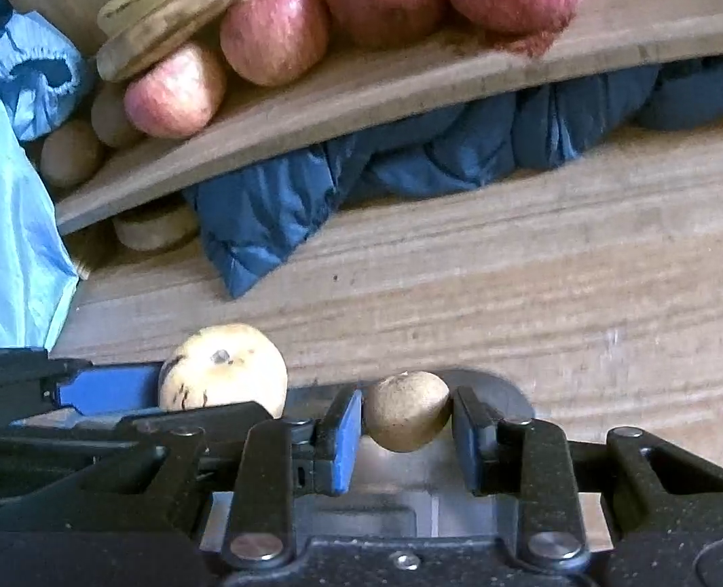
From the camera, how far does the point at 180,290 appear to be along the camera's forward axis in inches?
13.15

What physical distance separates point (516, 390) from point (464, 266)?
0.251ft

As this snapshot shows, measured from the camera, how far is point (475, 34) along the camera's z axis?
8.80 inches

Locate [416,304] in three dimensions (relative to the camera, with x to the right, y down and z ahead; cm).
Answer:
(2.6, 0.5, 23.8)

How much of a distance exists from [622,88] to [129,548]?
0.25 metres

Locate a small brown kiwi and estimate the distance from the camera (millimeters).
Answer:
(406, 410), 141 millimeters

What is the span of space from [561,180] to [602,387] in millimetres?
112

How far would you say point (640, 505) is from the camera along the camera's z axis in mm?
62

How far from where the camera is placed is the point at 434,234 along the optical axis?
0.26 m

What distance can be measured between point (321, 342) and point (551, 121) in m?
0.16

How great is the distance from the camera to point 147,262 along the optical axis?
372 millimetres

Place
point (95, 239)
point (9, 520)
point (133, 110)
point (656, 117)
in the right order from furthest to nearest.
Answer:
point (95, 239) > point (133, 110) > point (656, 117) > point (9, 520)

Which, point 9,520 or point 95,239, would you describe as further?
point 95,239

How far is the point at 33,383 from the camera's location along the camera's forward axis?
0.535ft

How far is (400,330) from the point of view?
23.5 centimetres

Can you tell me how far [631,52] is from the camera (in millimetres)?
178

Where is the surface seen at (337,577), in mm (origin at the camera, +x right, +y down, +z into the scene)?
(-3, 33, 52)

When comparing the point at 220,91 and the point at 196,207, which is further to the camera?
the point at 196,207
